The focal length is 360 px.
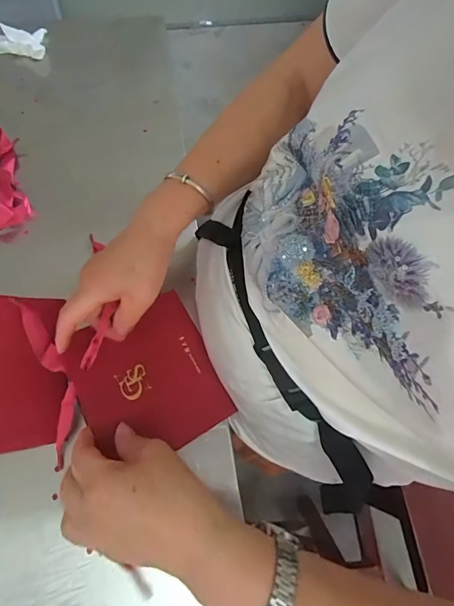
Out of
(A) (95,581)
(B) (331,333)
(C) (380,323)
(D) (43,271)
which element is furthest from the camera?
(D) (43,271)

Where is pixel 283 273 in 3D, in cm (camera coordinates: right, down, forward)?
(3.8, -2.8, 26.9)

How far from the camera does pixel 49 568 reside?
0.336 meters

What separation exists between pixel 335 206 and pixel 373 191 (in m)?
0.028

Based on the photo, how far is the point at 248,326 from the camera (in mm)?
324

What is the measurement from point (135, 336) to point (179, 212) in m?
0.144

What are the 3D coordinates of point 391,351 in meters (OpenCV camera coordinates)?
(0.081, 0.018, 0.207)

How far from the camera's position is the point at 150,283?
312 millimetres

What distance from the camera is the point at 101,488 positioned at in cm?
27.1

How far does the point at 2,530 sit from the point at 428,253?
39.1 centimetres

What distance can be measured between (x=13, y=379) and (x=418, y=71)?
1.288ft

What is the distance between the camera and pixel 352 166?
19.4 centimetres

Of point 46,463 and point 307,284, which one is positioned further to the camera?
point 46,463

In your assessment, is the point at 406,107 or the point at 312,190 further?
the point at 312,190

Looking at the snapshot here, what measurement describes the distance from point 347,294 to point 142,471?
0.188 metres

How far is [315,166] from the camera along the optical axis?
21.5 centimetres

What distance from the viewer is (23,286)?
2.229 ft

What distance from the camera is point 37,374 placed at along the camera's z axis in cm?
35.6

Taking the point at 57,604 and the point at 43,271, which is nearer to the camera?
the point at 57,604

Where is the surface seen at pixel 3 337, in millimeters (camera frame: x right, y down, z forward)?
(-224, 29, 345)

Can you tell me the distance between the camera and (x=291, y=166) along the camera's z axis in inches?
11.41

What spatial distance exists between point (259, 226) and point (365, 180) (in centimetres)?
11.1

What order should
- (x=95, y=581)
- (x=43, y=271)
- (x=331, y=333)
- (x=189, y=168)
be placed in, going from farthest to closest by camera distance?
1. (x=43, y=271)
2. (x=95, y=581)
3. (x=189, y=168)
4. (x=331, y=333)
